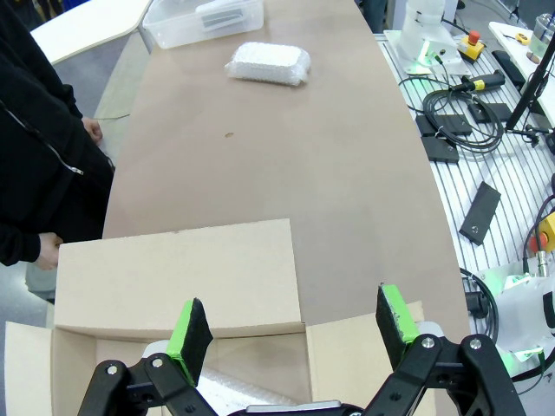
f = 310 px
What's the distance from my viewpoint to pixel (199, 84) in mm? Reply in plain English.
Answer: The camera is 659mm from pixel (199, 84).
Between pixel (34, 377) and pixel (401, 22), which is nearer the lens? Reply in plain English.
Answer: Pixel (34, 377) is the nearer one.
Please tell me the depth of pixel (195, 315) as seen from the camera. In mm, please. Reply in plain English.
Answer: Roughly 125mm.
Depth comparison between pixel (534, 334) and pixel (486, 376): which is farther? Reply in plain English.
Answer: Pixel (534, 334) is further.
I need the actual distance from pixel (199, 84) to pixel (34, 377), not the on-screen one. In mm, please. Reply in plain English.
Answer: My estimate is 658mm.
